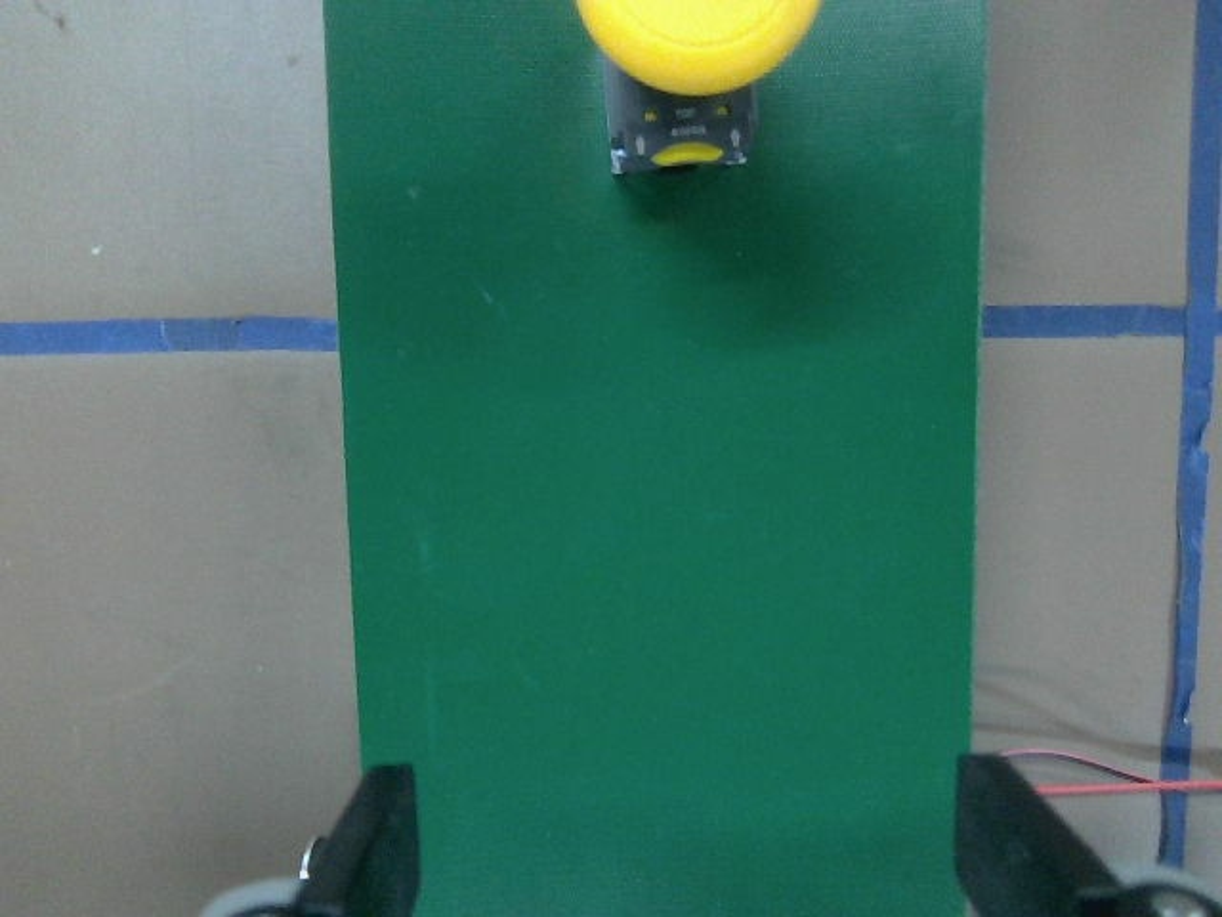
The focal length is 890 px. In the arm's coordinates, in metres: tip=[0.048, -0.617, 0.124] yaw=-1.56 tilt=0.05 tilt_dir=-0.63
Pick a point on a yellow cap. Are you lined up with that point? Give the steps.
Yellow cap: at (695, 29)
Where the gripper would land: (657, 681)
Offset right in the picture: about 0.002 m
Offset up in the picture: about 0.124 m
Picture right, in the arm's axes = (cos(yaw), sin(yaw)) = (cos(-1.56), sin(-1.56)) = (0.011, -1.000)
Picture up, in the arm's axes = (-sin(yaw), cos(yaw)) = (1.000, 0.011)
Move = offset right * picture right + offset up * picture up = 0.002 * (0.011, -1.000) + 0.124 * (1.000, 0.011) = (0.124, -0.001) m
Target = tip + move = (0.048, -0.617) + (0.124, -0.001) = (0.172, -0.618) m
Distance to move = sqrt(0.124^2 + (-0.001)^2) = 0.124 m
Lined up (within 0.02 m)? 0.124 >= 0.02, so no
